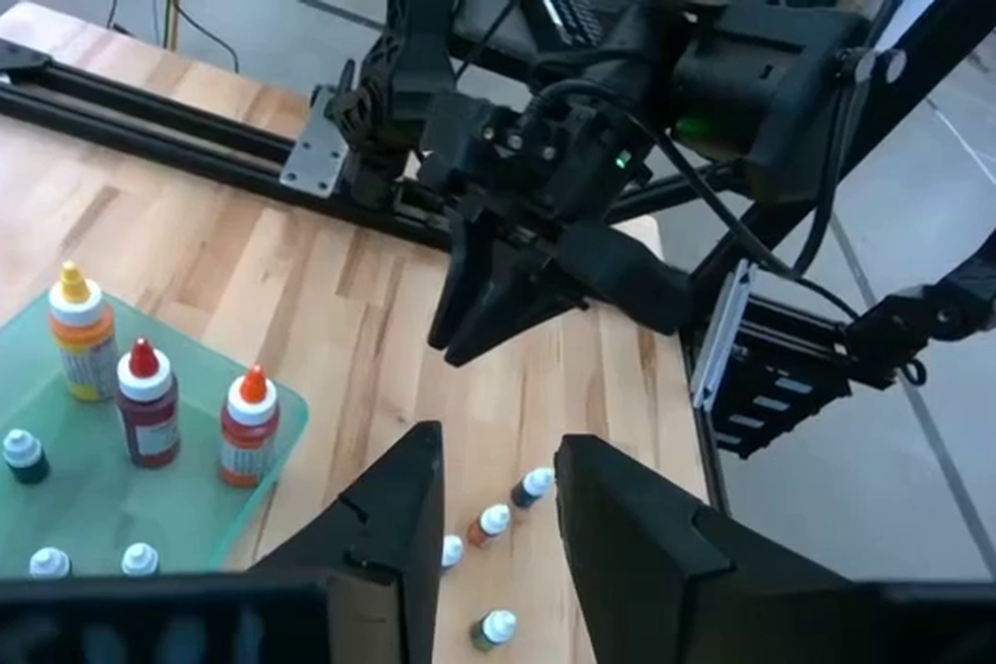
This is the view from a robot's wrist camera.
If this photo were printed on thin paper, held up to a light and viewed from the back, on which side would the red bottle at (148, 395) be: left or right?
right
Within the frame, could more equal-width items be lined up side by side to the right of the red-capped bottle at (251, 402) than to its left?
yes
